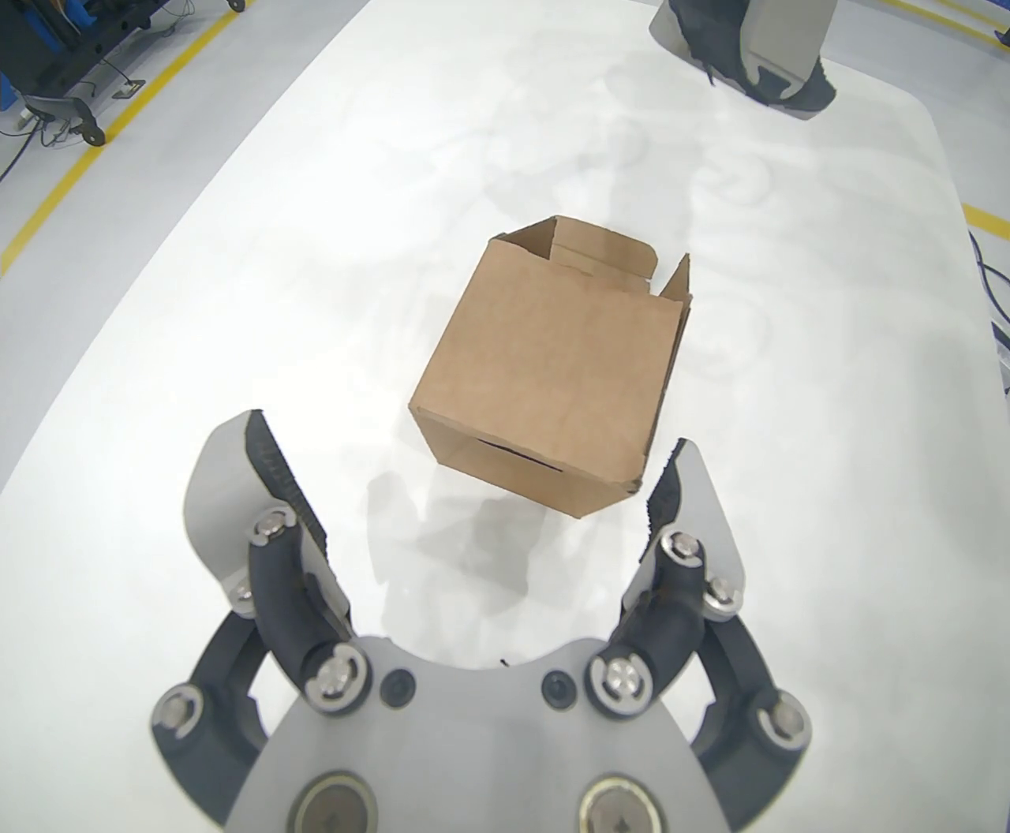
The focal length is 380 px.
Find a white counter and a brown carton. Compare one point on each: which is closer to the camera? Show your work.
White counter: at (236, 275), depth ≈ 24.4 cm
Brown carton: at (552, 371), depth ≈ 13.2 cm
Depths: 13.2 < 24.4
Closer to the camera: brown carton
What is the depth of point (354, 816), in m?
0.05
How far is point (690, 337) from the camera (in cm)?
23.0
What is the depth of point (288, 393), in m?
0.22
